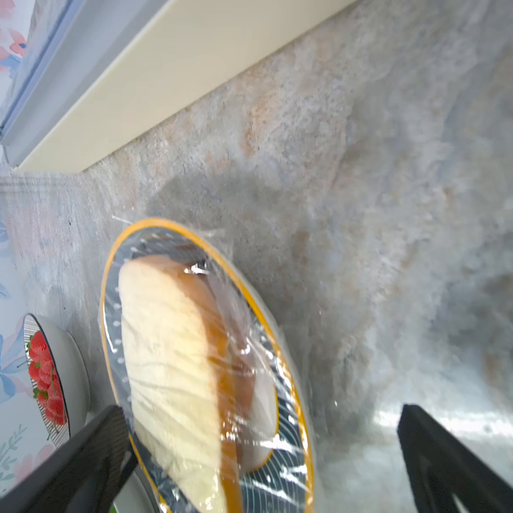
State the distance between the gripper fingertips and the bread at pixel (176, 346). -> 3 inches
Looking at this frame, should the TCP go left to align with the plastic wrap at pixel (201, 369)? Reply YES or NO. -> YES
